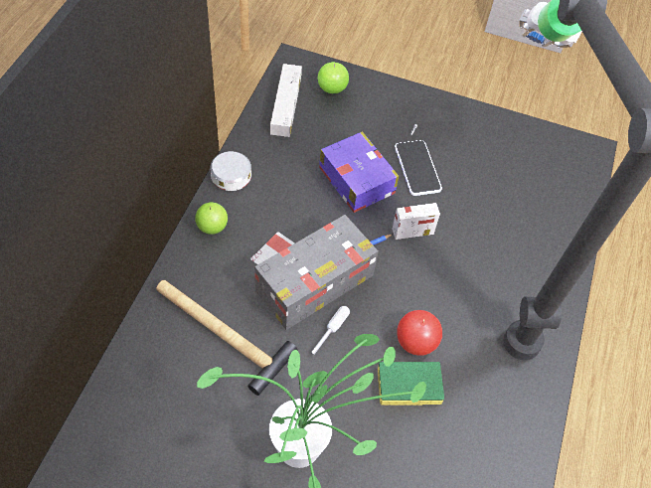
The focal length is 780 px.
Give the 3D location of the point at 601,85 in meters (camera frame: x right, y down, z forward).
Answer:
(0.979, -0.560, 2.746)

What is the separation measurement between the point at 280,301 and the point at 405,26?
176.2cm

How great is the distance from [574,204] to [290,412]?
0.797 metres

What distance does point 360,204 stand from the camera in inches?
62.95

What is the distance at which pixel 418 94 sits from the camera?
5.948 feet

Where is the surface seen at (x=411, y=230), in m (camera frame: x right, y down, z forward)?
(0.174, -0.028, 1.563)

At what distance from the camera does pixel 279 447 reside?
1.235 m

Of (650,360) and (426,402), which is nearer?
(426,402)

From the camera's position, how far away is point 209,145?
223.0 cm

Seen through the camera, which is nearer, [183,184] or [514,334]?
[514,334]

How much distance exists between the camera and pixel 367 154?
162.3cm

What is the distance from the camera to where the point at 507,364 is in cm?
144.1

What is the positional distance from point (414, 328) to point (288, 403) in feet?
0.887

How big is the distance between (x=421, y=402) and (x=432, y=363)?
0.075 metres

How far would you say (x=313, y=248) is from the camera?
1449 millimetres

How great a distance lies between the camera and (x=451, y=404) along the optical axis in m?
1.391

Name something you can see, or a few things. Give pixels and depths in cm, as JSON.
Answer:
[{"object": "hammer", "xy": [232, 338], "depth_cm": 141.0}, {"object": "screwdriver", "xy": [333, 325], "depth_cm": 144.2}, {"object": "box", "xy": [358, 171], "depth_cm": 159.7}]

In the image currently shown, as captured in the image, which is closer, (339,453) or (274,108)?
(339,453)
